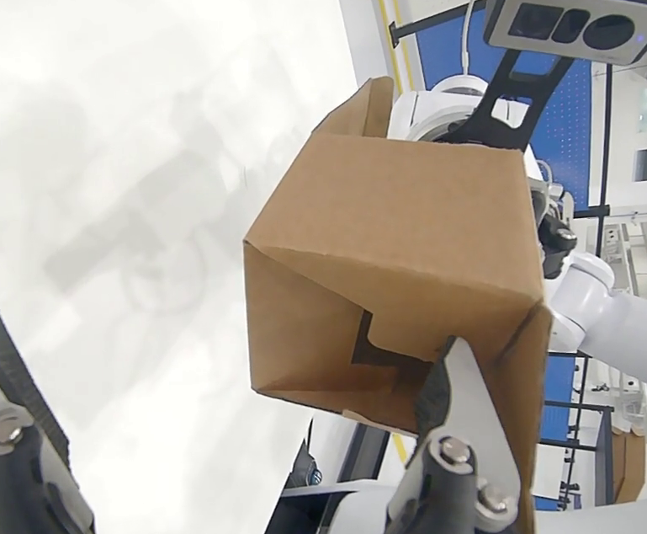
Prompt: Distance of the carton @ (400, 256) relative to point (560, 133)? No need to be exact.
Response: 325 centimeters

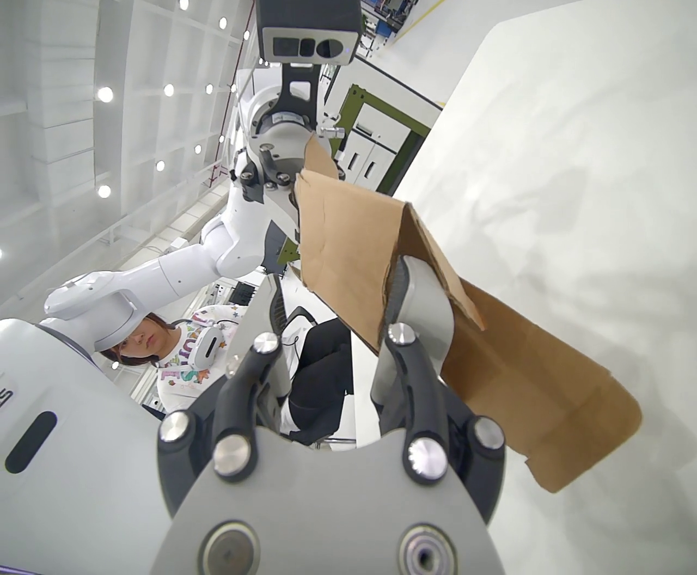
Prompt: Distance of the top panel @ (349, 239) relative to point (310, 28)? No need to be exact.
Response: 13 centimeters

